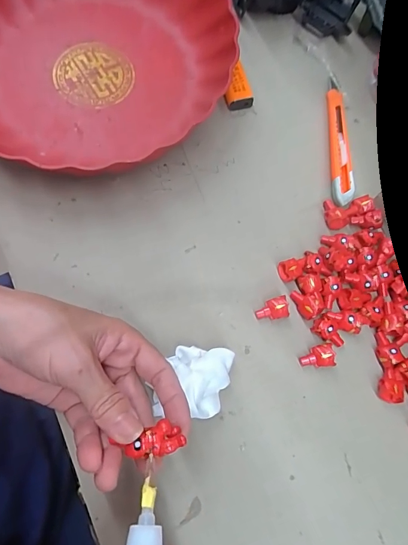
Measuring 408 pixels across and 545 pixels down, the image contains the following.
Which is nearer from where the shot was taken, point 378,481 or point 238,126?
point 378,481

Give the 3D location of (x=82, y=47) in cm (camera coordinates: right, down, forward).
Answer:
(-11.2, -20.9, 34.8)

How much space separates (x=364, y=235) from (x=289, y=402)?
0.148m

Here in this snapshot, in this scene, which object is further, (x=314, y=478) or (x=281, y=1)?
(x=281, y=1)

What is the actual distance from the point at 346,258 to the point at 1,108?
0.315 meters

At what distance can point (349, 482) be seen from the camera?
26.3 cm

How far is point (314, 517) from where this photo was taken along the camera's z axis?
255mm

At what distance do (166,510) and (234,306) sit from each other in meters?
0.146

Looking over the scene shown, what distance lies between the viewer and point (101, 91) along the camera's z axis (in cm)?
33.9

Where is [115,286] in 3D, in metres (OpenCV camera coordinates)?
(-0.068, 0.011, 0.291)

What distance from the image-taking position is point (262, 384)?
277mm

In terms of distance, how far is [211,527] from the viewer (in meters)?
0.248

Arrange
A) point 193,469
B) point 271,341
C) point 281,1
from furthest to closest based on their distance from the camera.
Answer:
point 281,1 → point 271,341 → point 193,469

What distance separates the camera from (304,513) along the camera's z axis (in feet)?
0.838

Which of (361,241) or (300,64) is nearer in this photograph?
(361,241)

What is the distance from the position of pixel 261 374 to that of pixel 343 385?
0.206ft

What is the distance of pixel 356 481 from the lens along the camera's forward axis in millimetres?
263

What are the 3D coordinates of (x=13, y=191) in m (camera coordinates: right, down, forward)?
(-0.154, -0.065, 0.305)

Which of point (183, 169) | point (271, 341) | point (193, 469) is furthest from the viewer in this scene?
point (183, 169)

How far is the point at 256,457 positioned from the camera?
0.262 metres

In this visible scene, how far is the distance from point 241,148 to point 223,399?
216 millimetres

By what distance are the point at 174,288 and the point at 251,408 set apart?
0.106 meters

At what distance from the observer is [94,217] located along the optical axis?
309mm
